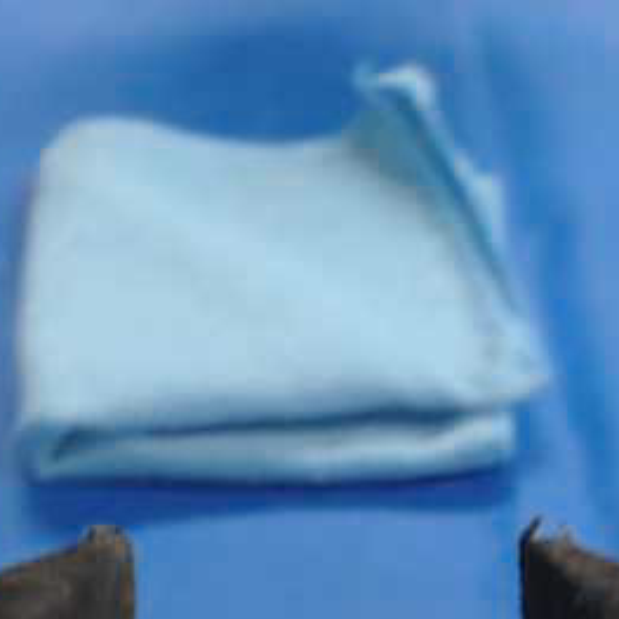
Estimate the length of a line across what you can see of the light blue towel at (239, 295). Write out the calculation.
Real span ~ 14.5 cm
Opposite edges: (19, 327), (501, 258)
Span in the image = sqrt((501 - 19)**2 + (327 - 258)**2) = 487 px
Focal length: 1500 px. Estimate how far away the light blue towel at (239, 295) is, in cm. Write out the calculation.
Distance = focal length * real span / span in the image = 1500 * 14.5 / 487 = 44.7 cm
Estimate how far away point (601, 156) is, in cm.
51.2
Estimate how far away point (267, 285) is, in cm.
45.3
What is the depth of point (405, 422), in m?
0.42
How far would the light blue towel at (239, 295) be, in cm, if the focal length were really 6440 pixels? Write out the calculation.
Distance = focal length * real span / span in the image = 6440 * 14.5 / 487 = 191.7 cm
